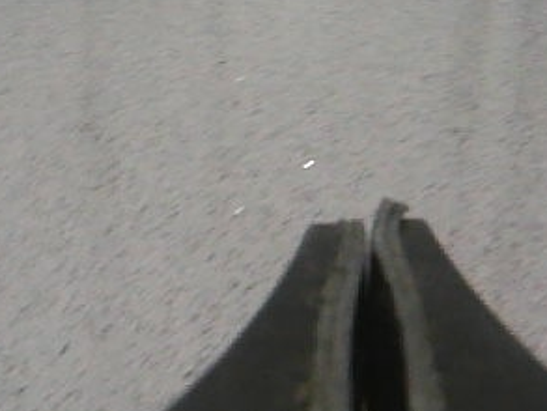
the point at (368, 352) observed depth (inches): 4.4
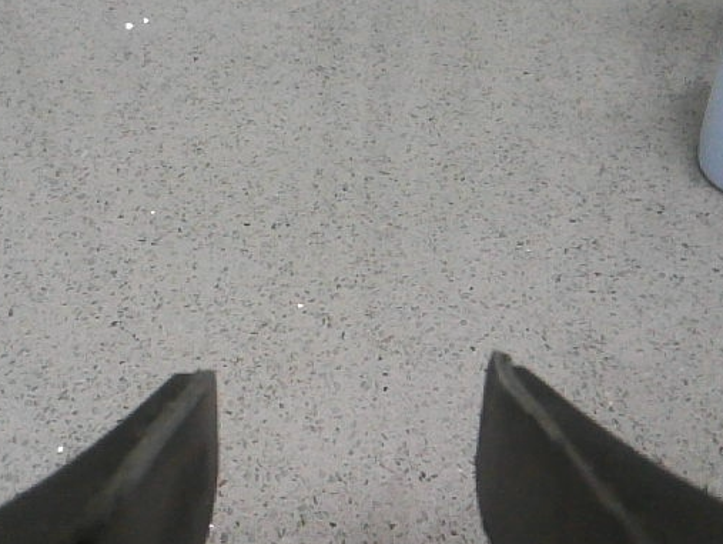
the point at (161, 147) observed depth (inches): 15.2
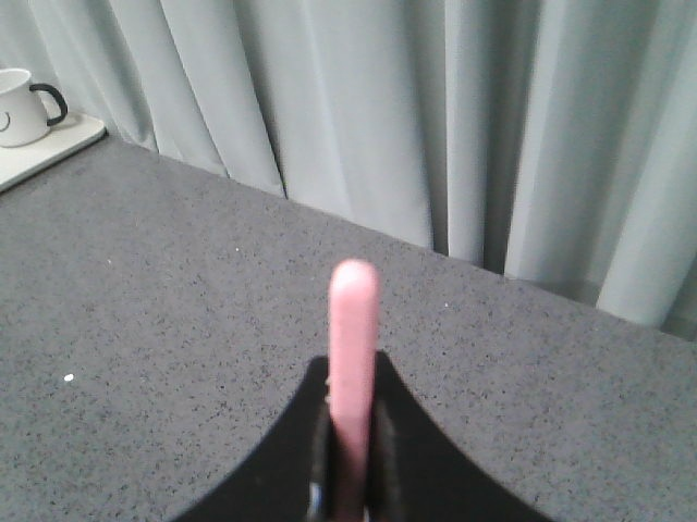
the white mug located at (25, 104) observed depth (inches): 30.5
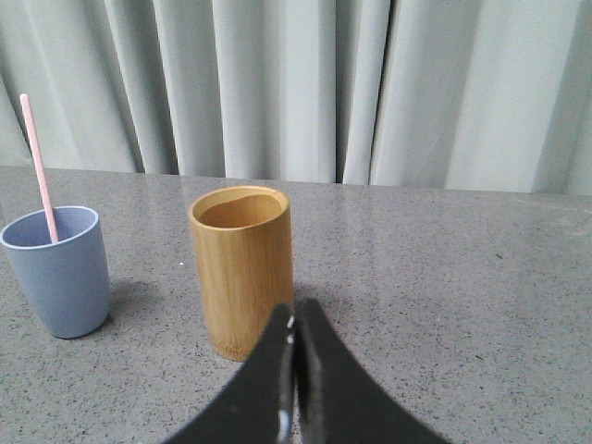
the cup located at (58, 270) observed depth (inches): 14.8
